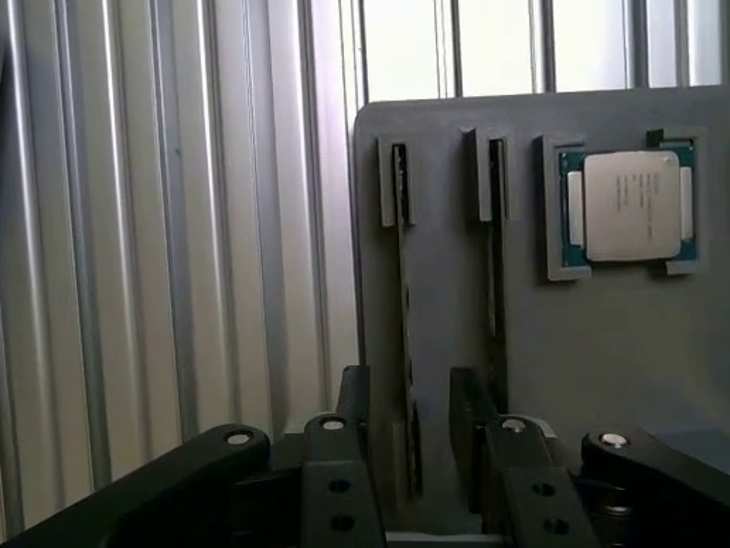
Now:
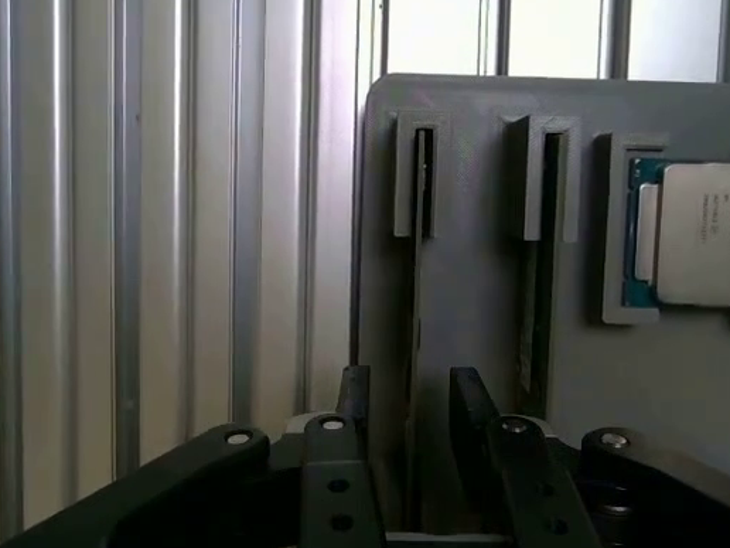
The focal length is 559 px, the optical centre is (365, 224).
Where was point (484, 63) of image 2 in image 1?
[443, 87]
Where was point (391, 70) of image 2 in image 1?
[371, 99]
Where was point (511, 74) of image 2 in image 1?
[464, 94]
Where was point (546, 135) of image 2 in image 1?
[490, 141]
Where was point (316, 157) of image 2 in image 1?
[319, 171]
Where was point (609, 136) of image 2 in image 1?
[541, 138]
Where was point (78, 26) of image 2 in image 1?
[127, 84]
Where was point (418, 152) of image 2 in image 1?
[394, 162]
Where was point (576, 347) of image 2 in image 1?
[532, 302]
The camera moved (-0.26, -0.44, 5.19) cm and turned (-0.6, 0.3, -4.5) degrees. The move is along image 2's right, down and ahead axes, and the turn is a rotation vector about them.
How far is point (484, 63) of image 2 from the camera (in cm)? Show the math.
Match in image 1: (443, 87)
Lens distortion: small
With the camera's turn undone = (443, 87) rotated by (0.6, -0.3, 4.5) degrees = (451, 87)
Parallax in x = 451 − 484 = -33 px
Pixels from centre = 451 − 365 = 86 px
Depth = (focal length × move right − pixels from centre × move ahead) ÷ parallax = (559 × (-0.26) − 86 × 5.19) ÷ (-33) = (-145.34 − 446.34) ÷ (-33) = -591.68 ÷ (-33) = 17.9 cm
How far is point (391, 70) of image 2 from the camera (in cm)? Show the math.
Match in image 1: (371, 99)
Lens distortion: small
With the camera's turn undone = (371, 99) rotated by (0.6, -0.3, 4.5) degrees = (378, 94)
Parallax in y = 94 − 70 = 24 px
Pixels from centre = 94 − 224 = -130 px
Depth = (focal length × move down − pixels from centre × move ahead) ÷ parallax = (559 × (-0.44) − (-130) × 5.19) ÷ 24 = (-245.96 − (-674.7)) ÷ 24 = 428.74 ÷ 24 = 17.9 cm
